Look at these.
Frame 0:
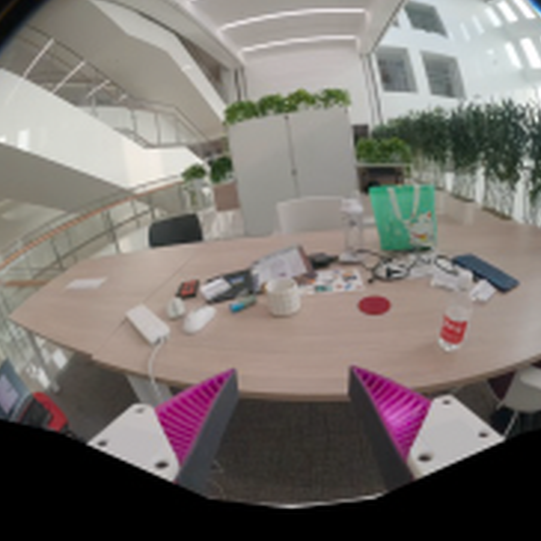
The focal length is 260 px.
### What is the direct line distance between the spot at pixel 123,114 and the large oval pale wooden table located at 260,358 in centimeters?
540.5 cm

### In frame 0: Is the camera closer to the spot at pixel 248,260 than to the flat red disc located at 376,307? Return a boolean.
false

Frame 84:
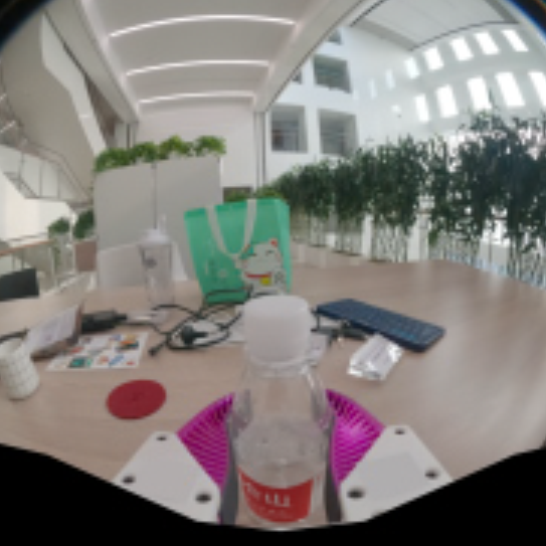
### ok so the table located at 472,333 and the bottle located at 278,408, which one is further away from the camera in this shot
the table

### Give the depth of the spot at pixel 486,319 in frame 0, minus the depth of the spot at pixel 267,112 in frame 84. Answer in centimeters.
-535.8 cm

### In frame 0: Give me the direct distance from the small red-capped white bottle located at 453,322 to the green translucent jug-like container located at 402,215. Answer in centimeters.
56.4 cm

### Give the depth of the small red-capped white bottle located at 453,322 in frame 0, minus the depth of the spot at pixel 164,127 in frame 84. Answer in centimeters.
-537.3 cm

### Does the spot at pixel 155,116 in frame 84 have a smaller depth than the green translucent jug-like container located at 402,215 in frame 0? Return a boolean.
false

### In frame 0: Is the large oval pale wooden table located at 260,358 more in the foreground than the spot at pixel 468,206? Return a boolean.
true

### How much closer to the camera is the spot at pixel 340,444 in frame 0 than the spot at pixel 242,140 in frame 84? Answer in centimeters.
504.0 cm

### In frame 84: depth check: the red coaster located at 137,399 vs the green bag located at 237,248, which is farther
the green bag

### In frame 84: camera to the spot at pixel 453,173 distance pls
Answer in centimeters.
190.0 cm

